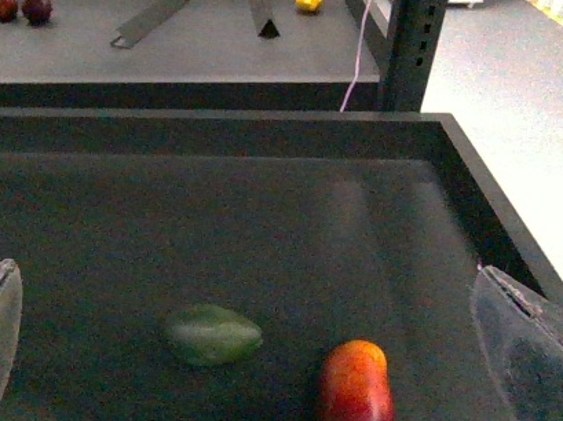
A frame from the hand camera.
* **true width of the dark green oval fruit at x=205, y=333:** 5.7 cm
* **estimated depth of the dark green oval fruit at x=205, y=333:** 52.5 cm
* **the dark green oval fruit at x=205, y=333 maximum length:** 9.3 cm
